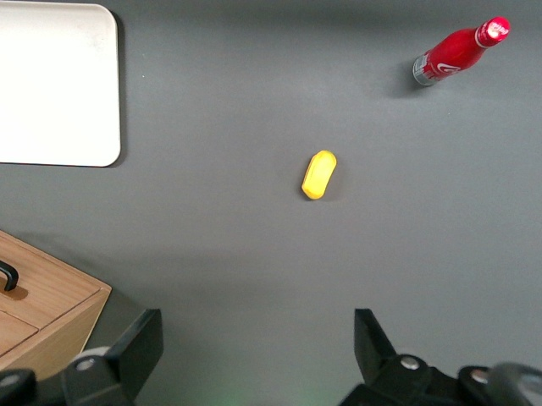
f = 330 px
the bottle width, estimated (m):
0.051
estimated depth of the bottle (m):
0.414
